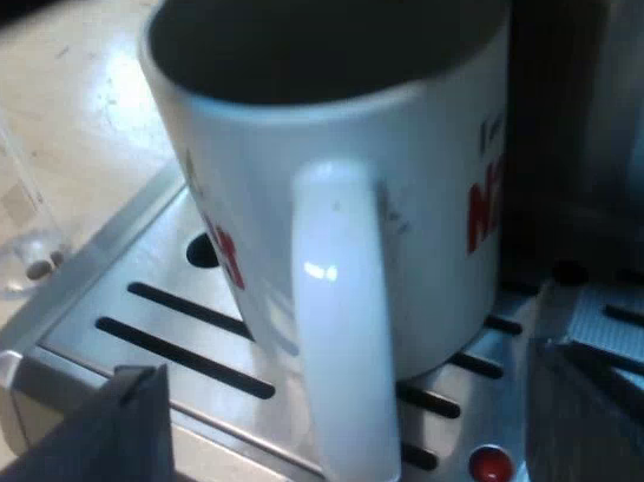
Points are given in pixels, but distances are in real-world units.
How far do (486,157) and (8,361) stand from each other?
0.159m

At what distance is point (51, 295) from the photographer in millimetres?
244

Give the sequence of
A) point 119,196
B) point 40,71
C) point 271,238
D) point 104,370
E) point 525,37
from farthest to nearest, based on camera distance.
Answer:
1. point 40,71
2. point 119,196
3. point 104,370
4. point 525,37
5. point 271,238

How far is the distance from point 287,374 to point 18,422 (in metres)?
0.093

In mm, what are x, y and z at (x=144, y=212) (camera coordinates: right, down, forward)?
(-66, -10, 268)

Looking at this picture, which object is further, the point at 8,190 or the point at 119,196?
the point at 119,196

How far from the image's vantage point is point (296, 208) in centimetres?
13.6

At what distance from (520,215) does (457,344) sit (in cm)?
5.8

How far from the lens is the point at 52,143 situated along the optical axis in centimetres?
40.0

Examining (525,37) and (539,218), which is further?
(539,218)

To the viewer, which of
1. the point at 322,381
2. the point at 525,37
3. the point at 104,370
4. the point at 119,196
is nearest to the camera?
the point at 322,381

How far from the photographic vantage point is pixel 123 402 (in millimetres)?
96

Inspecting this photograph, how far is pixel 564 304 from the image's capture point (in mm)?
209

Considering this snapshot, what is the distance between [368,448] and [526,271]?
0.105m

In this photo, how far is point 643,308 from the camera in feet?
0.670

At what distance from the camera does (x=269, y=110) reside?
135mm

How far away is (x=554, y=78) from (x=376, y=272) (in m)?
0.102

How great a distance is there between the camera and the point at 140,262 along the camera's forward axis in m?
0.245

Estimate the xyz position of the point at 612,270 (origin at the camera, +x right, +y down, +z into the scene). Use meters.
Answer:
(0.087, 0.009, 0.215)

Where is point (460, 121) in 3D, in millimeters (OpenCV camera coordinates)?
(27, -23, 141)

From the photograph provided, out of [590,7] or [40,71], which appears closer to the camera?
[590,7]

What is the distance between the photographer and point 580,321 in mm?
204

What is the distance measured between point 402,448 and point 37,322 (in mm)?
126
